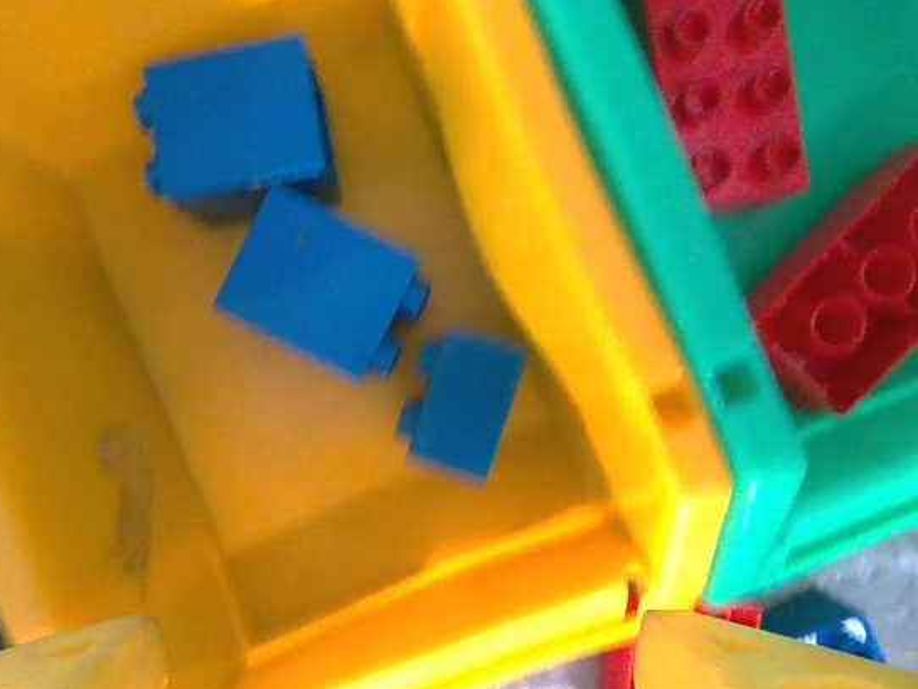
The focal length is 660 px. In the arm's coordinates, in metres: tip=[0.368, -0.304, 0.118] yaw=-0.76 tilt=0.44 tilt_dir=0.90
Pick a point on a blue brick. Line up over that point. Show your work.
Blue brick: pixel (324, 287)
Going straight down, the gripper lands at: (410, 525)
Error right in the picture ≈ -0.018 m
Error up in the picture ≈ 0.060 m
Picture right, in the arm's axes = (cos(yaw), sin(yaw)) = (cos(-0.76), sin(-0.76)) = (0.725, -0.689)
Picture up, in the arm's axes = (-sin(yaw), cos(yaw)) = (0.689, 0.725)
Move = error right × picture right + error up × picture up = -0.018 × (0.725, -0.689) + 0.060 × (0.689, 0.725) = (0.028, 0.056) m
Target = tip + move = (0.368, -0.304) + (0.028, 0.056) = (0.396, -0.248) m
Length of the move = √(0.028² + 0.056²) = 0.063 m
Already lined up (within 0.02 m)? 0.063 ≥ 0.02, so no
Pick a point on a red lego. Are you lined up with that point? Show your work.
Red lego: pixel (718, 48)
Going straight down, the gripper lands at: (410, 525)
Error right in the picture ≈ 0.074 m
Error up in the picture ≈ 0.117 m
Picture right, in the arm's axes = (cos(yaw), sin(yaw)) = (cos(-0.76), sin(-0.76)) = (0.725, -0.689)
Picture up, in the arm's axes = (-sin(yaw), cos(yaw)) = (0.689, 0.725)
Move = error right × picture right + error up × picture up = 0.074 × (0.725, -0.689) + 0.117 × (0.689, 0.725) = (0.134, 0.034) m
Target = tip + move = (0.368, -0.304) + (0.134, 0.034) = (0.502, -0.270) m
Length of the move = √(0.134² + 0.034²) = 0.138 m
Lined up (within 0.02 m)? 0.138 ≥ 0.02, so no
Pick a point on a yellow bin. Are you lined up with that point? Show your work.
Yellow bin: pixel (137, 455)
Going straight down, the gripper lands at: (410, 525)
Error right in the picture ≈ -0.065 m
Error up in the picture ≈ 0.021 m
Picture right, in the arm's axes = (cos(yaw), sin(yaw)) = (cos(-0.76), sin(-0.76)) = (0.725, -0.689)
Picture up, in the arm's axes = (-sin(yaw), cos(yaw)) = (0.689, 0.725)
Move = error right × picture right + error up × picture up = -0.065 × (0.725, -0.689) + 0.021 × (0.689, 0.725) = (-0.033, 0.060) m
Target = tip + move = (0.368, -0.304) + (-0.033, 0.060) = (0.335, -0.244) m
Length of the move = √((-0.033)² + 0.060²) = 0.068 m
Lined up (within 0.02 m)? 0.068 ≥ 0.02, so no
